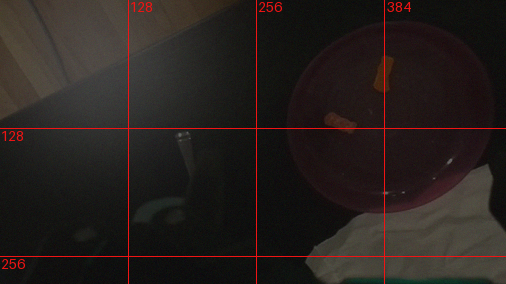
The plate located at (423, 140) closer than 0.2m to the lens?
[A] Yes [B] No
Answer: B
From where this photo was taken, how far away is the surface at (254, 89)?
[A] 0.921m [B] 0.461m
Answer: B
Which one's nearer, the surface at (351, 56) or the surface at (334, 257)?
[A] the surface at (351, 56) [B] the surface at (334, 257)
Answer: A
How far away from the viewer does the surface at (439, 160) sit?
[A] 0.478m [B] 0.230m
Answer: A
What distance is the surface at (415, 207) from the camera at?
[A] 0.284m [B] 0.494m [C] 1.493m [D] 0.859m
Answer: B
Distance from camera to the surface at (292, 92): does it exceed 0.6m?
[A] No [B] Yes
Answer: A
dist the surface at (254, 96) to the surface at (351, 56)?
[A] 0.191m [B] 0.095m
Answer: B
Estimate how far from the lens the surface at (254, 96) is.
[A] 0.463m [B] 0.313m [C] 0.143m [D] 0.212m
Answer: A
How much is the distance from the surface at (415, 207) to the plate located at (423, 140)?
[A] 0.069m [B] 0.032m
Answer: A
